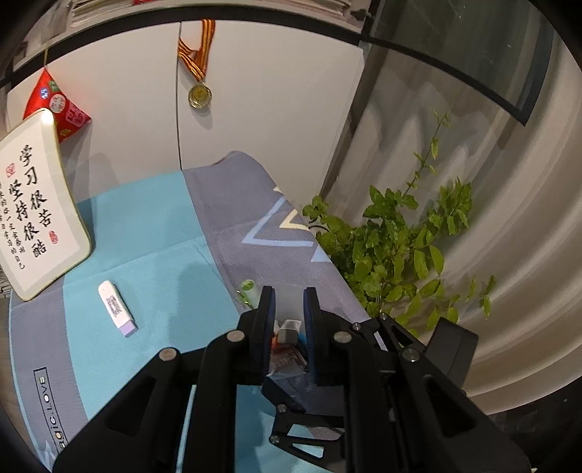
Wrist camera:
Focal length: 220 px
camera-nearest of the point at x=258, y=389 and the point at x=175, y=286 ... point at x=258, y=389
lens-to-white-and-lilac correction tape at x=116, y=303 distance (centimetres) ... 19.7
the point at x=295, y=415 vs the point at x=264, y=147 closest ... point at x=295, y=415
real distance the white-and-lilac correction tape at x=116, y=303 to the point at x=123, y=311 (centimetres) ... 1.5
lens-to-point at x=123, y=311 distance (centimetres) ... 19.5
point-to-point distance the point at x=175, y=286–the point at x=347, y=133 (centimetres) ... 73.6
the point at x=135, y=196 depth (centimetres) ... 32.5
